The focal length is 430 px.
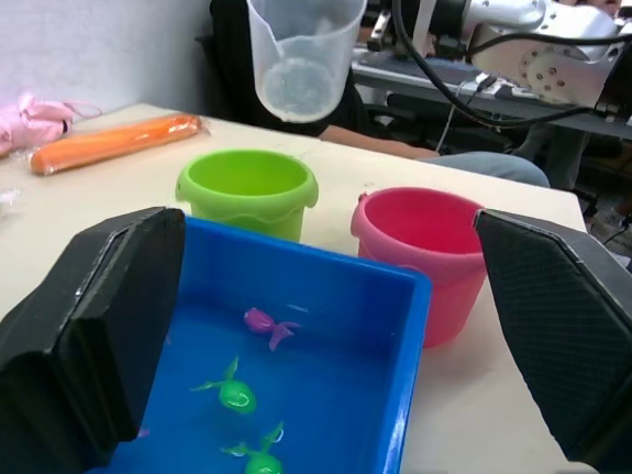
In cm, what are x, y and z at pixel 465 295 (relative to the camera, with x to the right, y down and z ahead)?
(10.5, 4.1, 30.5)

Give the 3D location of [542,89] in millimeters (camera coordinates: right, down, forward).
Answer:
(186, -121, 354)

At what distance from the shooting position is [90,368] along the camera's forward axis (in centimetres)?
5.9

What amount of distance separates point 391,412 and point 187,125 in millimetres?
659

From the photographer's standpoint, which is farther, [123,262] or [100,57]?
[100,57]

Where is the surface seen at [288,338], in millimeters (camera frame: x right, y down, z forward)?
(-21, 74, 314)

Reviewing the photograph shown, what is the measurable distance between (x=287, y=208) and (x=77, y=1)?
64.5cm

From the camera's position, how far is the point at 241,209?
317 millimetres

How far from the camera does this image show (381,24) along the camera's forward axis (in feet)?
1.193

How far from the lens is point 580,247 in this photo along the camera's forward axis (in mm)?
72

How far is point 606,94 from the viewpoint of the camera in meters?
0.326

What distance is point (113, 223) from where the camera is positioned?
0.075 metres

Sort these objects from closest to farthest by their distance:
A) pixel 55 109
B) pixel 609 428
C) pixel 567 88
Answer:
pixel 609 428, pixel 567 88, pixel 55 109

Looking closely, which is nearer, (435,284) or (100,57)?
(435,284)

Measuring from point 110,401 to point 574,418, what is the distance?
2.82 inches

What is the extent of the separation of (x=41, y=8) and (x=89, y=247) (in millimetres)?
784

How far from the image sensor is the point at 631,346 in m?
0.057

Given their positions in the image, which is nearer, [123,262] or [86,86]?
[123,262]

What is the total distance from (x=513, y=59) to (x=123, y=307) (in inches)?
14.87

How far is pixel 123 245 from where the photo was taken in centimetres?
6.8

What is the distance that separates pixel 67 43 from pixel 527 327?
0.840 meters

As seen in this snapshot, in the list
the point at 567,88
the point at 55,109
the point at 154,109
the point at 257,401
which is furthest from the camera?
the point at 154,109

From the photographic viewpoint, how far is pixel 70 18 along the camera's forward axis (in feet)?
2.286
